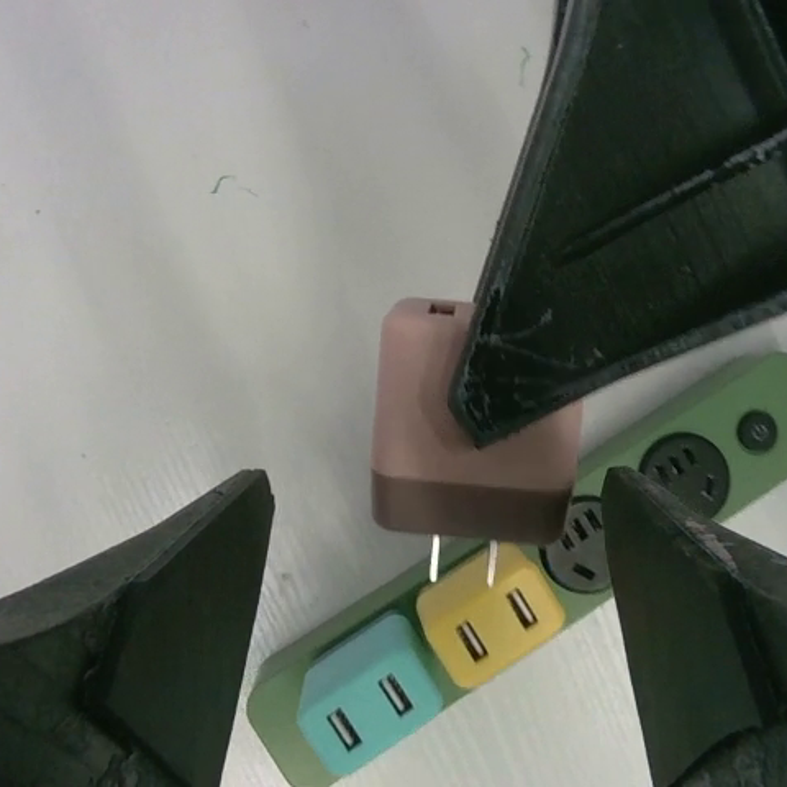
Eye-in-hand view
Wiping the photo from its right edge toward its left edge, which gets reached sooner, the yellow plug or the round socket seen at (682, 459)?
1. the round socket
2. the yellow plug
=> 1
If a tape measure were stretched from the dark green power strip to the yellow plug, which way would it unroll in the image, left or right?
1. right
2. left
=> 2
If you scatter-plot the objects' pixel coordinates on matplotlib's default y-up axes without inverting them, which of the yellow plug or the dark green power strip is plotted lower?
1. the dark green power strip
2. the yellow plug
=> 1
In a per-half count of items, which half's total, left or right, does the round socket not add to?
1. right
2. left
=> 2
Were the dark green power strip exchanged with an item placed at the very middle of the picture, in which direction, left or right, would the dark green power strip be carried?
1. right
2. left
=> 2
